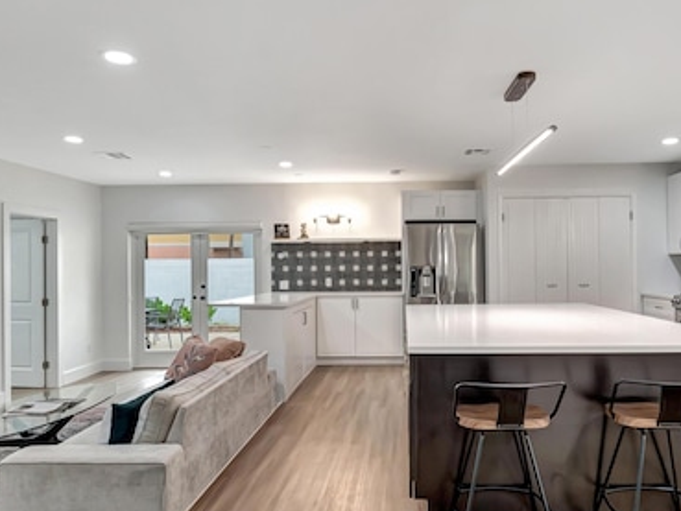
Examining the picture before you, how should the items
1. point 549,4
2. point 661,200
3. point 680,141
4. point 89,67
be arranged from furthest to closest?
point 661,200 > point 680,141 > point 89,67 > point 549,4

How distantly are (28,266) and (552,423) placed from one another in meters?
6.10

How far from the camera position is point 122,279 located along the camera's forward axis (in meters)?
7.33

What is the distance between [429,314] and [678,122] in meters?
2.54

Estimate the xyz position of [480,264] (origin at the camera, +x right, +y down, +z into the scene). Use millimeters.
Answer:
(1688, 112, 6313)

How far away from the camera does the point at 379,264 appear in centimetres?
702

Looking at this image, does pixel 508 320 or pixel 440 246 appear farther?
pixel 440 246

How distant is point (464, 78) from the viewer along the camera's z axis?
3.14 meters

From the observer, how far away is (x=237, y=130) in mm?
4433

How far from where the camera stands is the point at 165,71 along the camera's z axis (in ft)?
10.3

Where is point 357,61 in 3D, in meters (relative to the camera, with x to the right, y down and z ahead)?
(0.10, -1.03, 2.94)

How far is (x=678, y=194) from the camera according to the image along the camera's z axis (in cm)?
542

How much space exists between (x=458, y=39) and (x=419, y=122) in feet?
4.95

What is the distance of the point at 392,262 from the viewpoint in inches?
275

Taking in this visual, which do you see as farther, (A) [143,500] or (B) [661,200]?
(B) [661,200]

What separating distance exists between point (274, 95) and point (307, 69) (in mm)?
518

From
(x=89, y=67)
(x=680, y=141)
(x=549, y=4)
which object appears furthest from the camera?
(x=680, y=141)

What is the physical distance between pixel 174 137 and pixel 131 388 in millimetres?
2033

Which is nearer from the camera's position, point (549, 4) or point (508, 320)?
point (549, 4)

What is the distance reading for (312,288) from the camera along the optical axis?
23.3ft

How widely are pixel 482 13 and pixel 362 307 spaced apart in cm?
474

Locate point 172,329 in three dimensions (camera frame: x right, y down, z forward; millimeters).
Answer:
(-2152, 976, 7389)

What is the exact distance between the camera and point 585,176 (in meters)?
5.76
